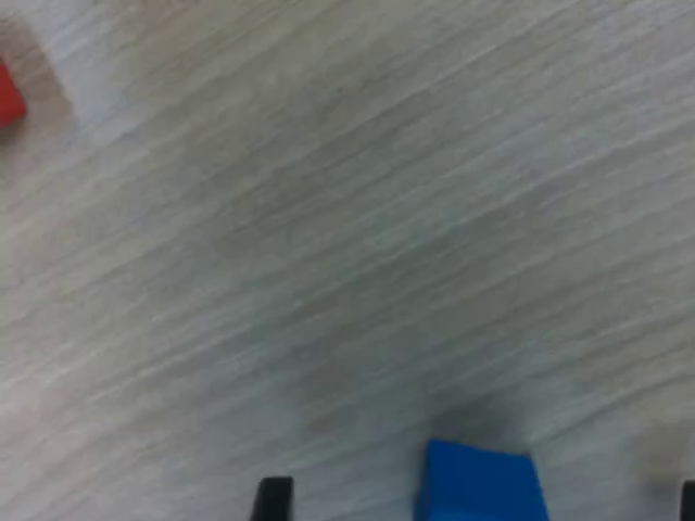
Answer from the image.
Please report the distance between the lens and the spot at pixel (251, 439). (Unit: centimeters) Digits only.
16.9

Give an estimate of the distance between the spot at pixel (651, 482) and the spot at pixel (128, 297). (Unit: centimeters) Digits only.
13.2

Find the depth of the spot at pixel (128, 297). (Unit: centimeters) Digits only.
16.2

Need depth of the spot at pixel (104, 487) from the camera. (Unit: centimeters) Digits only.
17.8

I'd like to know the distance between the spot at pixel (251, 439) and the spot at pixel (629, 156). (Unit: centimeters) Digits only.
11.0

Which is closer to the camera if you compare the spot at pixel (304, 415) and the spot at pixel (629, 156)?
spot at pixel (629, 156)

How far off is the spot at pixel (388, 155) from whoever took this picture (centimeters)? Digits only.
14.4

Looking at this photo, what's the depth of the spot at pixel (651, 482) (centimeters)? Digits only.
15.8

